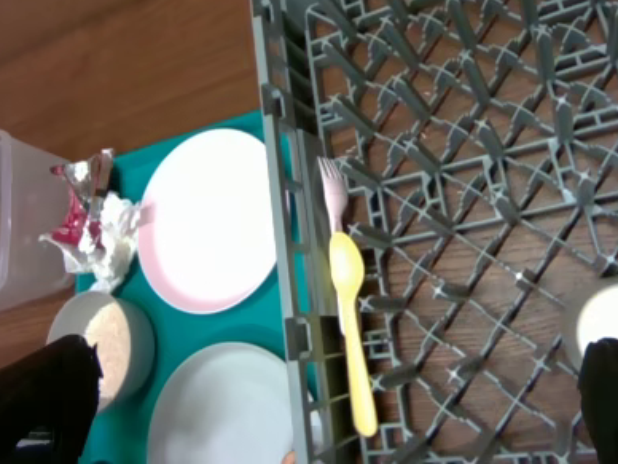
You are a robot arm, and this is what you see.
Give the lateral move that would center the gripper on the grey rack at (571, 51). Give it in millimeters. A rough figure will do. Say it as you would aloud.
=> Right one hundred eighty-eight millimetres.
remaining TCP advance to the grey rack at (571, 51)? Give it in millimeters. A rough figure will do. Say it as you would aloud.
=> Three hundred fifty-three millimetres.
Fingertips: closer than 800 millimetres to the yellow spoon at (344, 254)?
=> Yes.
